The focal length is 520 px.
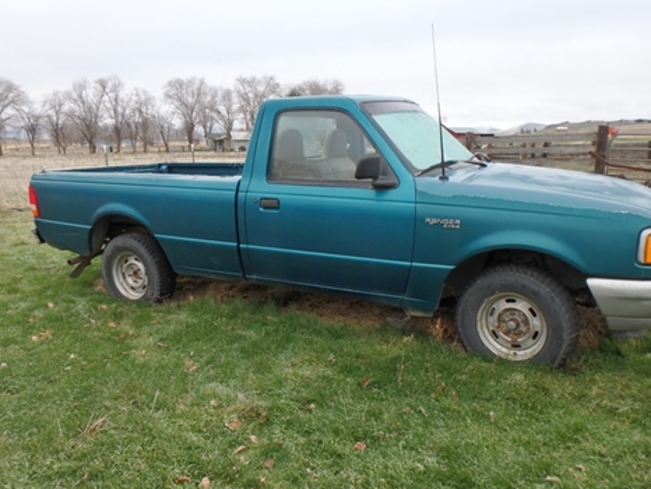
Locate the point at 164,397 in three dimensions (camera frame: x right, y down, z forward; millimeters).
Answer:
(-1066, 1015, 3452)

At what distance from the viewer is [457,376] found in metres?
3.45

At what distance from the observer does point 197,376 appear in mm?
3723

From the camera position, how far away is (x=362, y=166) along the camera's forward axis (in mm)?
3580

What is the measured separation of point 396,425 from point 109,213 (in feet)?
11.5

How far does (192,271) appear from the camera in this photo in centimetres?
484

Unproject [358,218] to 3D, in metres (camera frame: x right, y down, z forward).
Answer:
(0.24, -0.19, 3.82)

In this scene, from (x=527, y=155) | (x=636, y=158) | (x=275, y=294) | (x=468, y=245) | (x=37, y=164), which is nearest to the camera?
(x=468, y=245)

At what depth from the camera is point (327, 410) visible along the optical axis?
3213 mm

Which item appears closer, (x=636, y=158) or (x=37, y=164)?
(x=636, y=158)

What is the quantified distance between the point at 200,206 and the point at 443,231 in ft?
6.98

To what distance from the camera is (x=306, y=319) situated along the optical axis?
14.8 ft

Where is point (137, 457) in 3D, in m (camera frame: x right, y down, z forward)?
(-1.03, 1.17, 2.85)

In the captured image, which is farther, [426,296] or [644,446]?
[426,296]

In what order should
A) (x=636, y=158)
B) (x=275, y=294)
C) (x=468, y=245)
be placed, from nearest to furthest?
(x=468, y=245), (x=275, y=294), (x=636, y=158)

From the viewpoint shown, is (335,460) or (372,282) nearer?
(335,460)

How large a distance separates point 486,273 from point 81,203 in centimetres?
395

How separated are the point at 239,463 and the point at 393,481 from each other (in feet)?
2.72

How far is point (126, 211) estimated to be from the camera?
4990mm

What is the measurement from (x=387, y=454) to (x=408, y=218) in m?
1.61

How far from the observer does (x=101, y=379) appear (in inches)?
147

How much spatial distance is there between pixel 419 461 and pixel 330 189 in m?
2.07

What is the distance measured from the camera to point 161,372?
12.5 feet
